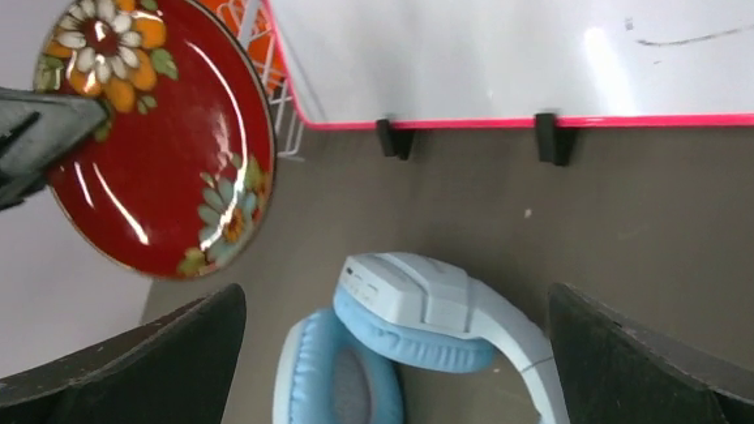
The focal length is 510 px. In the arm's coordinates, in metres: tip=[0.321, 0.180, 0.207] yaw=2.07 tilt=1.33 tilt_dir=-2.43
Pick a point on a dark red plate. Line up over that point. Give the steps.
Dark red plate: pixel (166, 189)
Going straight down, the gripper lands at: (627, 355)
Offset right in the picture ≈ -0.170 m
Offset up in the picture ≈ 0.086 m
Picture right, in the arm's axes = (cos(yaw), sin(yaw)) = (cos(2.07), sin(2.07)) = (-0.479, 0.878)
Picture up, in the arm's axes = (-sin(yaw), cos(yaw)) = (-0.878, -0.479)
Move = offset right * picture right + offset up * picture up = -0.170 * (-0.479, 0.878) + 0.086 * (-0.878, -0.479) = (0.006, -0.190) m
Target = tip + move = (0.321, 0.180) + (0.006, -0.190) = (0.327, -0.010) m
Length of the move = sqrt(0.006^2 + (-0.190)^2) = 0.190 m
Lined up before the move (within 0.02 m)? 0.190 >= 0.02, so no
